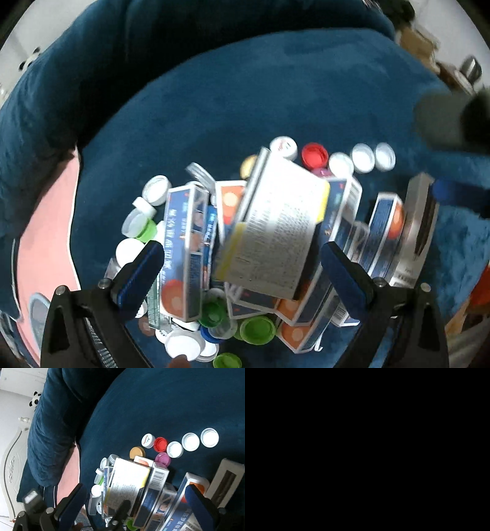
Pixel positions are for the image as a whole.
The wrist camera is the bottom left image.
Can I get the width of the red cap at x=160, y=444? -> Around 2.8 cm
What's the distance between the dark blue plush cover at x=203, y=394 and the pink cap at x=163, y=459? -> Around 15.8 cm
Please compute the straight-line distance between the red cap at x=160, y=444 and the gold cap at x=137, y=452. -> Around 5.9 cm
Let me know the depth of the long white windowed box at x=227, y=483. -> Around 10.8 cm
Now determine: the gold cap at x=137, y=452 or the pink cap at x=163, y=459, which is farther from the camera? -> The gold cap
